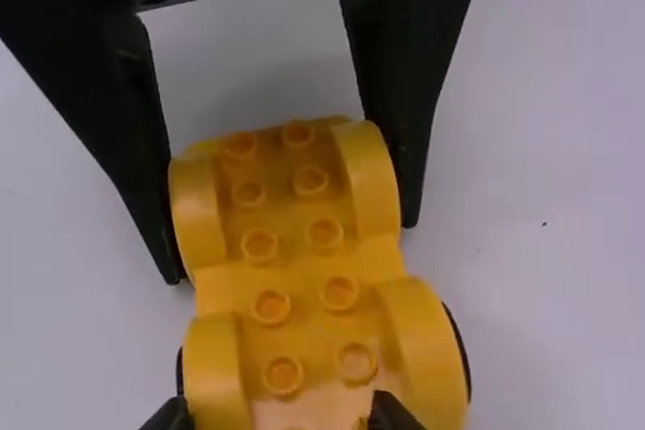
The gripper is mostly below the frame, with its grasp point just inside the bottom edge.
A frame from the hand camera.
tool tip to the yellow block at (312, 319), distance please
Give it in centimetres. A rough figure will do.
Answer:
3
